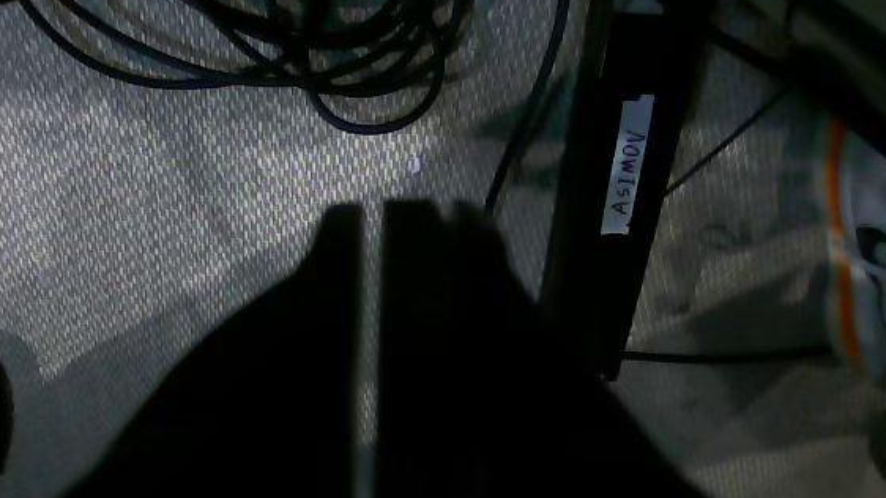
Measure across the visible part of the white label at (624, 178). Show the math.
Physical size ≈ 10.3 cm
Edge pixels: (615, 234), (639, 97)
Apparent size = √((639 − 615)² + (234 − 97)²) = 139 px
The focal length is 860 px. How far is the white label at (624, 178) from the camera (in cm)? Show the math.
Depth = focal length × physical size ÷ apparent size = 860 × 10.3 ÷ 139 = 63.7 cm
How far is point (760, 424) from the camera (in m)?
0.847
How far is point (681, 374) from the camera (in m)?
0.813
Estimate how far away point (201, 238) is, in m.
0.730
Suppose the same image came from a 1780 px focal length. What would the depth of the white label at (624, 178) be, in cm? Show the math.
Depth = focal length × physical size ÷ apparent size = 1780 × 10.3 ÷ 139 = 131.9 cm
